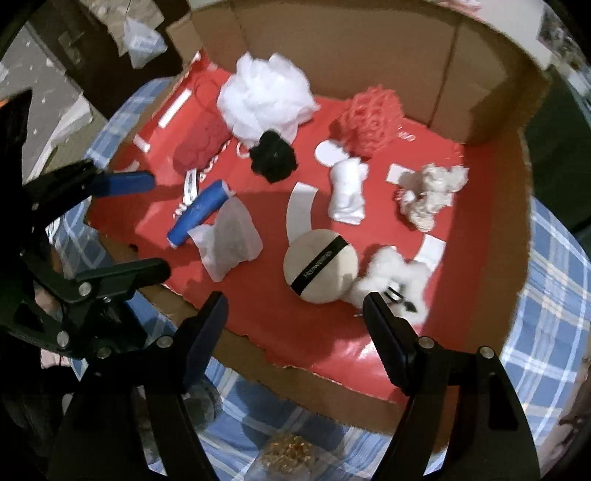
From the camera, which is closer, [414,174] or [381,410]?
[381,410]

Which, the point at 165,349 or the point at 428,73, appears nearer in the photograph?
the point at 165,349

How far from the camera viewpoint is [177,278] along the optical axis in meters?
0.18

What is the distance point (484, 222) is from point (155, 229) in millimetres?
310

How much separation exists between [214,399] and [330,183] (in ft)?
0.70

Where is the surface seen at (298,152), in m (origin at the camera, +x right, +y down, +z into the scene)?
(0.003, -0.084, 0.207)

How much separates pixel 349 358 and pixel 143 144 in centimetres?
29.9

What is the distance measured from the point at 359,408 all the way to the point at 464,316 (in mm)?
94

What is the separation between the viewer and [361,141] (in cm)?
16.3

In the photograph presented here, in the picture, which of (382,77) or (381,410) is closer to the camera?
(381,410)

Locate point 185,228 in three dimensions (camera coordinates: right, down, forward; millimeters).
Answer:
(-99, -11, 190)

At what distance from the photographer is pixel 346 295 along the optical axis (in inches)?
6.20

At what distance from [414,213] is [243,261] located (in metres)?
0.14

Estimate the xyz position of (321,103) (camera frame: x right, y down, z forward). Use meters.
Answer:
(0.029, -0.154, 0.224)

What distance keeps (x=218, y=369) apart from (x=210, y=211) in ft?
0.45

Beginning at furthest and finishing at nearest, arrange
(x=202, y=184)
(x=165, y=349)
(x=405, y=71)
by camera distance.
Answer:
(x=202, y=184)
(x=405, y=71)
(x=165, y=349)

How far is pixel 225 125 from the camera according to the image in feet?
0.70

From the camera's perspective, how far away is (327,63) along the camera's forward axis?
0.585 feet

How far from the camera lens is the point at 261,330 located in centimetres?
16.5

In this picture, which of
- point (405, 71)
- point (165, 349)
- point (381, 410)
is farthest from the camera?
point (405, 71)

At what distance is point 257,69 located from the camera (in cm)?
16.0

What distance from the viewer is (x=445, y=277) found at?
153 millimetres

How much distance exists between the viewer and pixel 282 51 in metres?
0.18
